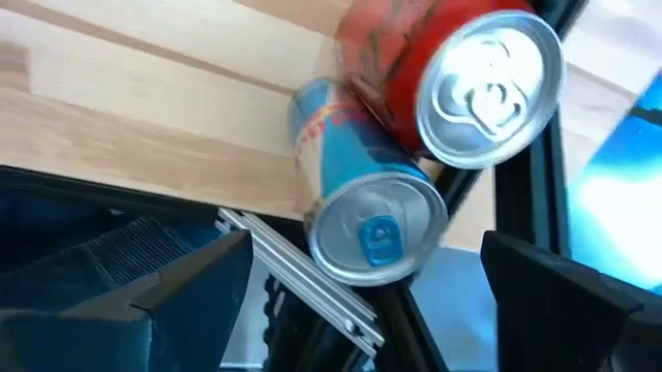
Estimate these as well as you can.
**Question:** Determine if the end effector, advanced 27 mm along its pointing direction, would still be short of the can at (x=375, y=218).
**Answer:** nope

